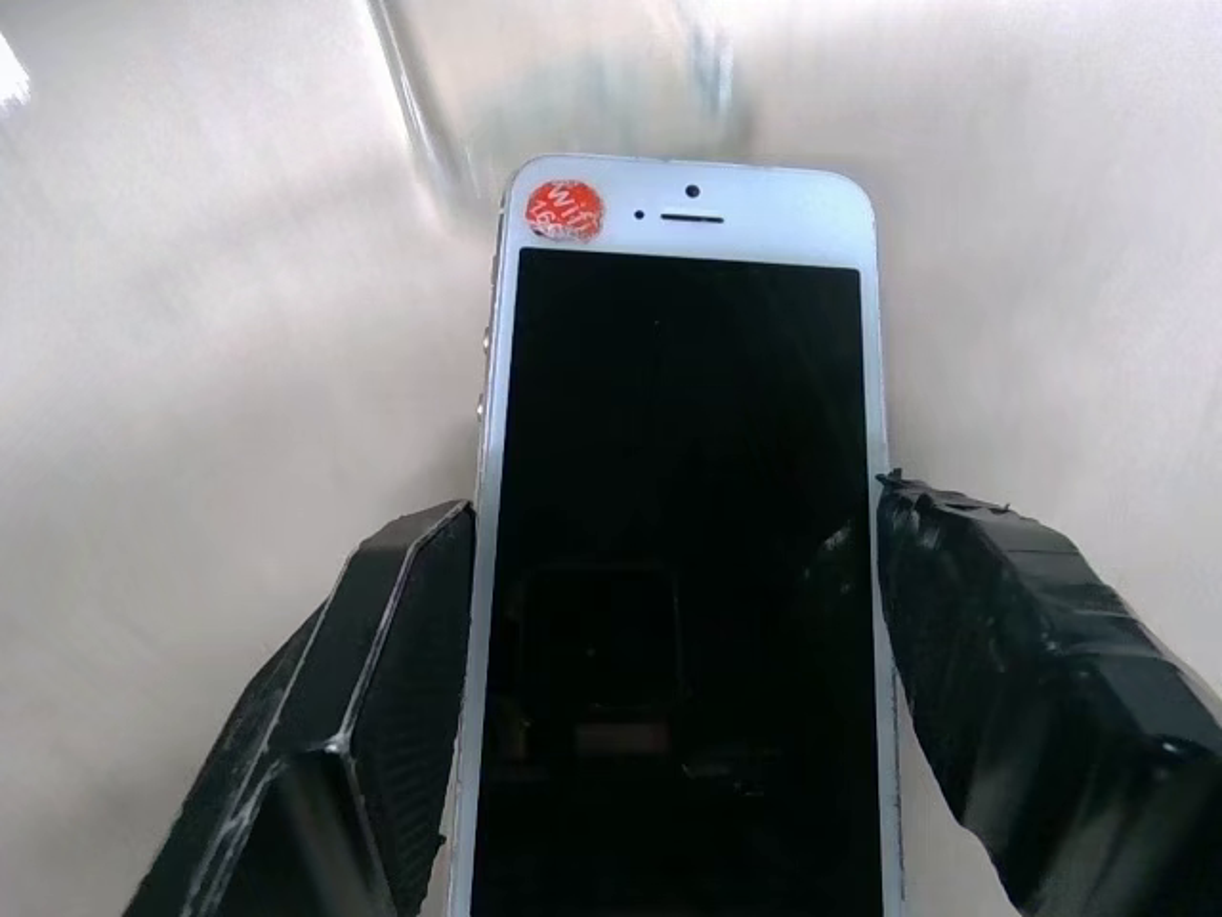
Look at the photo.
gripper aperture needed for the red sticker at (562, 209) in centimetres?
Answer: 1.1cm
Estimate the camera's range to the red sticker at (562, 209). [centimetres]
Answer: 11.1cm
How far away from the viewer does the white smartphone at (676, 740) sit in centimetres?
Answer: 9.2cm
